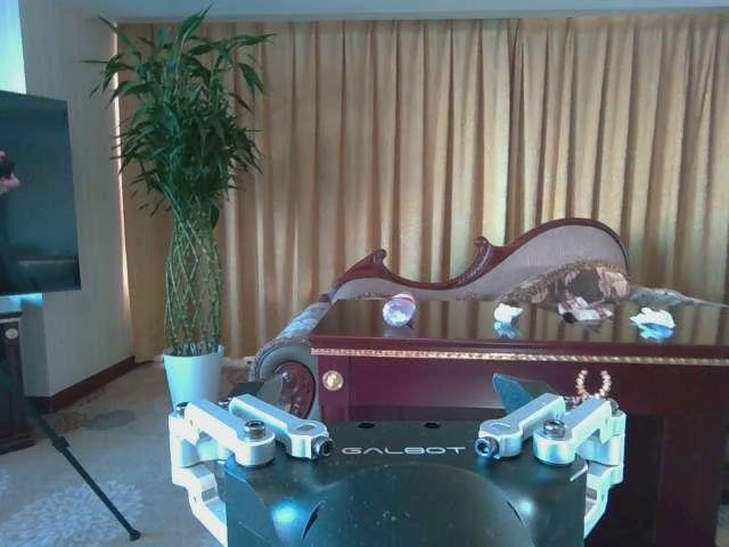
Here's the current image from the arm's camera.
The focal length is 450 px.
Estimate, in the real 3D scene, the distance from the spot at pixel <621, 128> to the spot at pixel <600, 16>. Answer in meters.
Approx. 0.72 meters.
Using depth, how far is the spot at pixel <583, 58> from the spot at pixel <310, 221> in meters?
Approx. 2.09 meters.
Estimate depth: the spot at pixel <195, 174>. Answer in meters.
Approx. 2.29 meters.
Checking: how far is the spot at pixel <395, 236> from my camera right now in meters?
Approx. 3.08 meters.
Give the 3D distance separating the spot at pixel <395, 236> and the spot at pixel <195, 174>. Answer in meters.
Approx. 1.35 meters.
